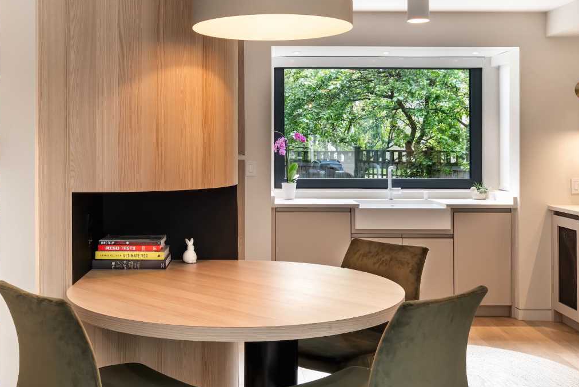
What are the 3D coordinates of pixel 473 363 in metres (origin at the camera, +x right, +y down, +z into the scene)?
(1.11, 1.03, 4.43)

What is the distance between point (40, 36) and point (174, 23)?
45 centimetres

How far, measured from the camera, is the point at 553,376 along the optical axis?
4.21 meters

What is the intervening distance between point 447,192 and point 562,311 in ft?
4.29

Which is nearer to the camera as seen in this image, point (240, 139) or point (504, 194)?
point (240, 139)

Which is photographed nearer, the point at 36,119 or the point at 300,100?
the point at 36,119

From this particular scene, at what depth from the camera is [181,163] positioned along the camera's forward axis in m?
2.46

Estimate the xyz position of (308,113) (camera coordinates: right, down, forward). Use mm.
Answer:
(161, -687, 6042)

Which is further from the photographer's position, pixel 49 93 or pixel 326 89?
pixel 326 89

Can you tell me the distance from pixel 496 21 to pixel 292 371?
408 centimetres

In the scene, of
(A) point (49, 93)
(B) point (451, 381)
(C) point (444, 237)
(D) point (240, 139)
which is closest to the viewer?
(B) point (451, 381)

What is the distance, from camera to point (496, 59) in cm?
591

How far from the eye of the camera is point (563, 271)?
5.32 meters

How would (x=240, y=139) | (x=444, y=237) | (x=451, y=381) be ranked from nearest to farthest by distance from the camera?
1. (x=451, y=381)
2. (x=240, y=139)
3. (x=444, y=237)

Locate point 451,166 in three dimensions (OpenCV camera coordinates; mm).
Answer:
(1371, -232, 6138)

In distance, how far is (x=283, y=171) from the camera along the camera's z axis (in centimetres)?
601

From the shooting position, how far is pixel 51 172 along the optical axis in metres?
2.31

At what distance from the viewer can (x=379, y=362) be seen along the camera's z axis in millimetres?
1754

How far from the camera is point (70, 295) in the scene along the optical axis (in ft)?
7.13

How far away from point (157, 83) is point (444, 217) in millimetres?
3453

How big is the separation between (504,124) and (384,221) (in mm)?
1399

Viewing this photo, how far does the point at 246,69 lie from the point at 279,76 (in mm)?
773

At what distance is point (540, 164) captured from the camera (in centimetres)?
546
